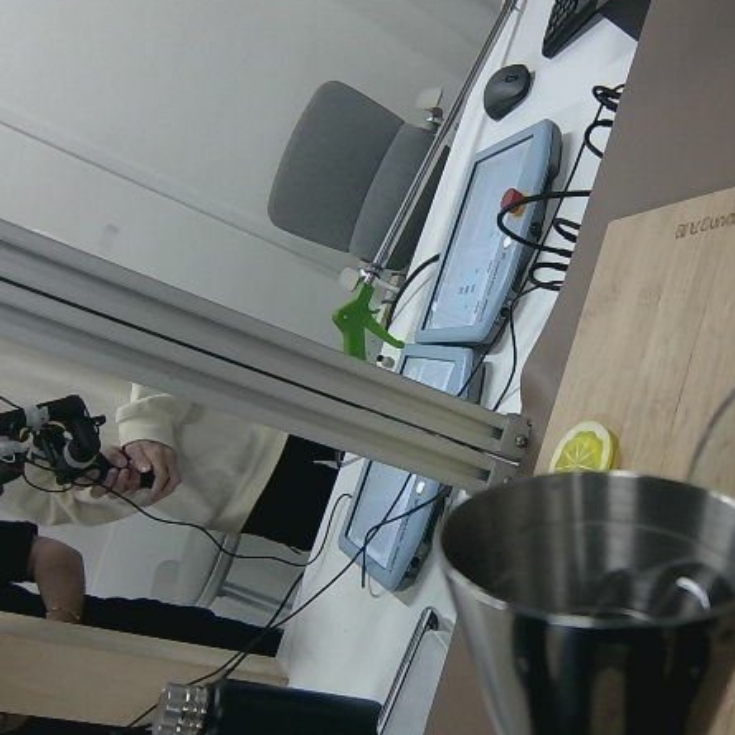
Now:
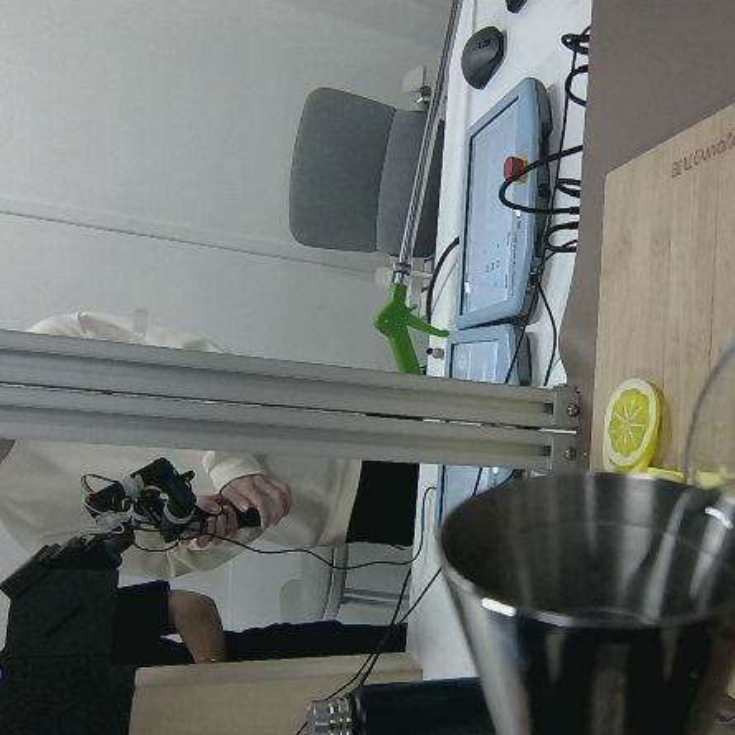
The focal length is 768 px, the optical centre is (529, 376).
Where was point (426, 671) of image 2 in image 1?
[293, 681]
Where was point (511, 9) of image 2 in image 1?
[545, 53]
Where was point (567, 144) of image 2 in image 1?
[573, 188]
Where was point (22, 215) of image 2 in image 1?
out of view
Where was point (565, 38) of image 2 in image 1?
[596, 90]
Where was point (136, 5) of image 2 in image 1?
out of view
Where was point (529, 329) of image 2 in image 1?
[488, 359]
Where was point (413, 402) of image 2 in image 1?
[365, 392]
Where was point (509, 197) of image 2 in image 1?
[505, 223]
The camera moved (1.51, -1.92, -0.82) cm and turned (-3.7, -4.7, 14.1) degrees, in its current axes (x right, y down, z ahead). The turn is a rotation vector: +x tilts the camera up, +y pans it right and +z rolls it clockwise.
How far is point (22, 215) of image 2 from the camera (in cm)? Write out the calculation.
In image 1: out of view, so can't triangulate
Depth by eye: about 213.7 cm
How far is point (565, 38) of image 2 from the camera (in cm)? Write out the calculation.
In image 1: (596, 90)
Lens distortion: small
Corrected for the turn = (596, 90) rotated by (3.7, 4.7, -14.1) degrees = (581, 14)
Disparity in y = 14 - 38 = -24 px
Pixels from centre = 14 - 376 = -362 px
Depth = (focal length * move down - pixels from centre * move ahead) / disparity = (768 * (-1.92) - (-362) * (-0.82)) / (-24) = (-1474.56 - 296.84) / (-24) = -1771.4 / (-24) = 73.8 cm
